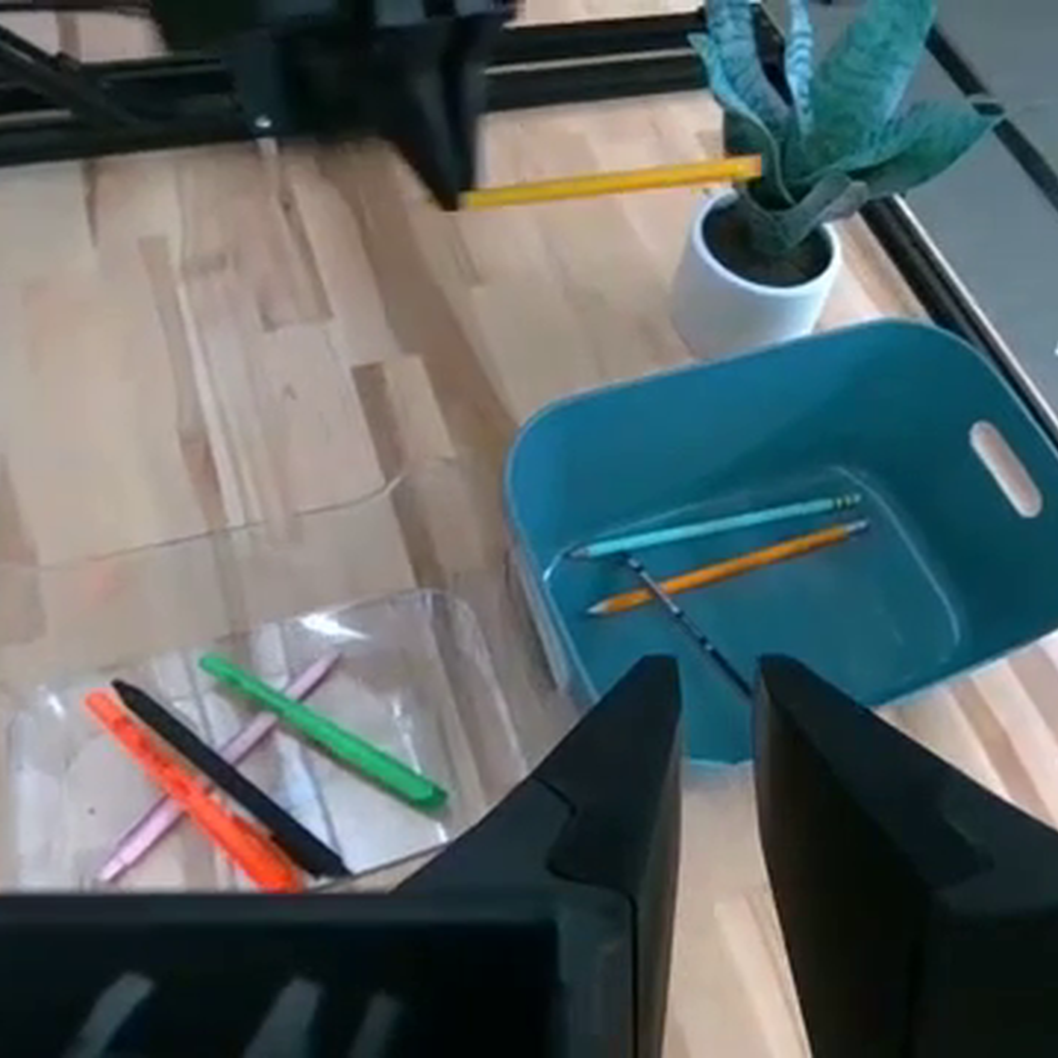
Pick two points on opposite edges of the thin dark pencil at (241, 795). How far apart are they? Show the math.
Actual size ≈ 14.5 cm
Edges: (111, 684), (335, 875)
Size in the image = √((335 − 111)² + (875 − 684)²) = 294 px
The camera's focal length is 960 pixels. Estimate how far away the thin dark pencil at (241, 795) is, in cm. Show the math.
Depth = focal length × actual size / size in the image = 960 × 14.5 / 294 = 47.3 cm
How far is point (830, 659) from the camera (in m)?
0.544
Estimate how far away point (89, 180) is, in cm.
63.6
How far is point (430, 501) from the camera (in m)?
0.552
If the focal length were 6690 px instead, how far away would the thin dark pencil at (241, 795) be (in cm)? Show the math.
Depth = focal length × actual size / size in the image = 6690 × 14.5 / 294 = 329.9 cm
